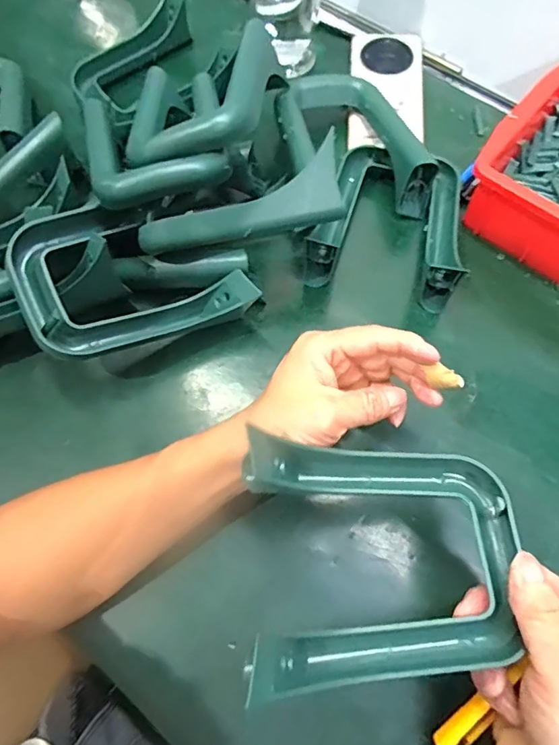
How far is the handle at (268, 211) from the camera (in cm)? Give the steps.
Edges: (140, 248), (335, 146)
Physical size ≈ 15.9 cm
Apparent size = √((335 − 140)² + (248 − 146)²) = 220 px
Focal length ≈ 500 px
Depth = focal length × physical size / apparent size = 500 × 15.9 / 220 = 36.1 cm
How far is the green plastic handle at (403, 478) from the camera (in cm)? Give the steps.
Edges: (251, 425), (251, 707)
Physical size ≈ 15.2 cm
Apparent size = 707 − 425 = 282 px
Depth = focal length × physical size / apparent size = 500 × 15.2 / 282 = 27.0 cm
